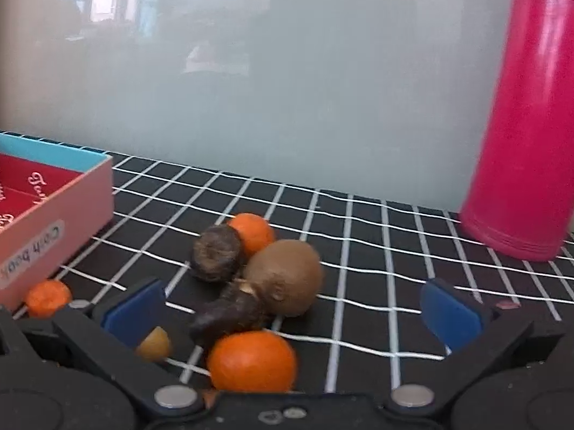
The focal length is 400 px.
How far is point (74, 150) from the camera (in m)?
0.309
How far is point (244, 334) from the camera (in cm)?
18.2
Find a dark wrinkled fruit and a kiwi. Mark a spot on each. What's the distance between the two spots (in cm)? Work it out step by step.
Dark wrinkled fruit: at (217, 251), depth ≈ 26.6 cm
Kiwi: at (285, 273), depth ≈ 23.5 cm
Gap across the image ≈ 4.8 cm
Depth gap = 26.6 − 23.5 = 3.1 cm
Straight-line distance = √(gap across the image² + depth gap²) = √(4.8² + 3.1²) = 5.7 cm
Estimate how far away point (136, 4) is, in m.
0.451
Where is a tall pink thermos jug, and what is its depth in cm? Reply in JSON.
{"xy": [546, 125], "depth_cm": 33.6}
